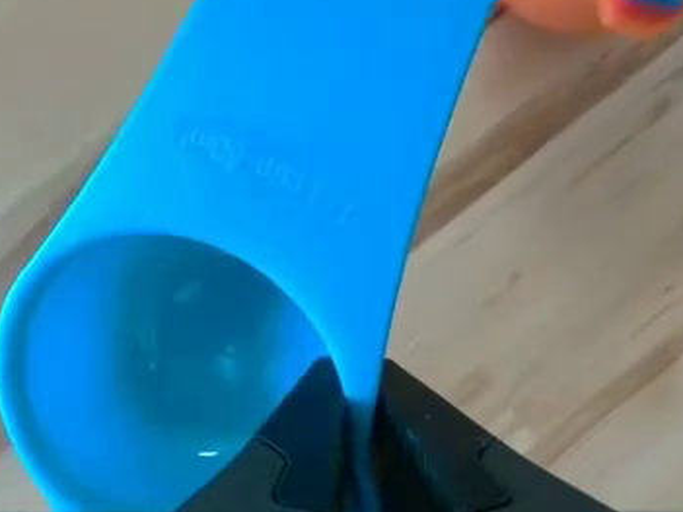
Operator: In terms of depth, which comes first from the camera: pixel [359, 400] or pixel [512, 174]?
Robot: pixel [359, 400]
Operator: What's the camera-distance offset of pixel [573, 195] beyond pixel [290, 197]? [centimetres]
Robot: 13.3
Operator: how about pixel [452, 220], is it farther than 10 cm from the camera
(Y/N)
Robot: Y
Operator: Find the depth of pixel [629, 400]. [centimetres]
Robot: 24.4
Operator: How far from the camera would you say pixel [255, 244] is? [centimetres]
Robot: 9.3
